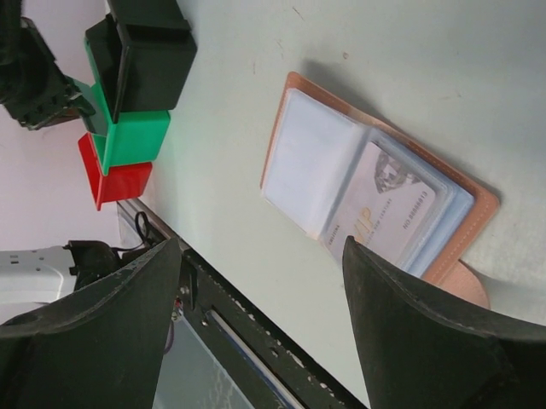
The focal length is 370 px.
Q1. Does the end effector have to travel left to line up with the pale credit card?
A1. no

Q2. Estimate how much forward motion is left before the fingertips come level with the pale credit card. Use millimetres. Answer in a sentence.
A2. Looking down the gripper's axis, the fingertips are behind the pale credit card by 54 mm.

